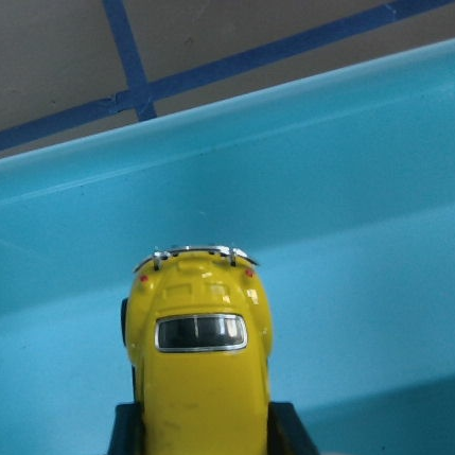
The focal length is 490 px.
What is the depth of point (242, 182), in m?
0.265
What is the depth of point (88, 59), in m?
0.259
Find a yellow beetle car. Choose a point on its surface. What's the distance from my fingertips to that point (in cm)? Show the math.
Where the fingertips would meet: pixel (205, 435), depth ≈ 16.0 cm
Yellow beetle car: pixel (197, 318), depth ≈ 13.7 cm
Ahead = object depth - fingertip depth = 13.7 - 16.0 = -2.3 cm
Right of the fingertips ≈ -0.4 cm
Down from the fingertips ≈ -4.1 cm
Distance = √(ahead² + right² + down²) = √((-2.3)² + (-0.4)² + (-4.1)²) = 4.7 cm
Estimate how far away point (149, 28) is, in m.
0.256
